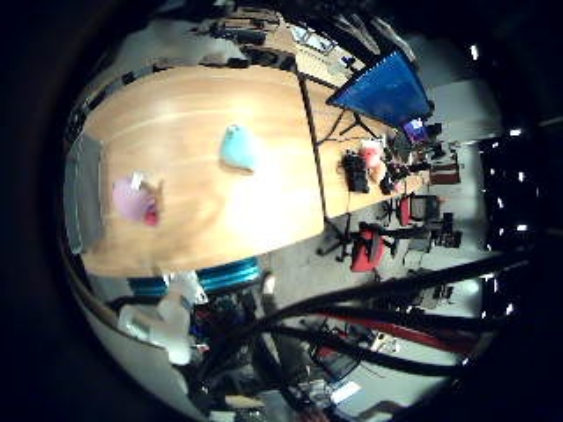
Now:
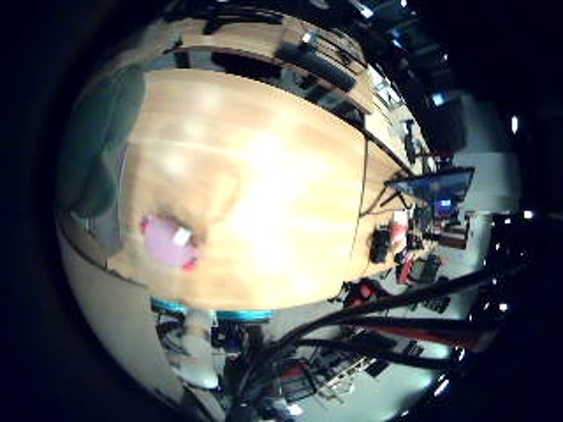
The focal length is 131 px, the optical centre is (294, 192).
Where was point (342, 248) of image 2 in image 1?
[304, 174]
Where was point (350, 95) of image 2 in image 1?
[267, 46]
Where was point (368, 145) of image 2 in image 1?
[306, 83]
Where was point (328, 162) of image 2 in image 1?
[259, 99]
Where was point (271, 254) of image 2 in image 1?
[224, 188]
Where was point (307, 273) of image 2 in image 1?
[272, 204]
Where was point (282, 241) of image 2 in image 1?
[231, 173]
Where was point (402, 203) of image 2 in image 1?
[367, 132]
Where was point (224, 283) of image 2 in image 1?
[189, 233]
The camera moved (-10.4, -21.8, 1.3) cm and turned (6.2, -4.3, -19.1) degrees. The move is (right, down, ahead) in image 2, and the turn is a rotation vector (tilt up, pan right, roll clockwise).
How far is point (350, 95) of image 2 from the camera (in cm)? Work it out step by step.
Match in image 1: (267, 46)
Lens distortion: too large to triangulate
Depth by eye ~ 42.7 cm
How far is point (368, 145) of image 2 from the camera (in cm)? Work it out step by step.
Match in image 1: (306, 83)
Lens distortion: too large to triangulate
Depth by eye ~ 61.5 cm
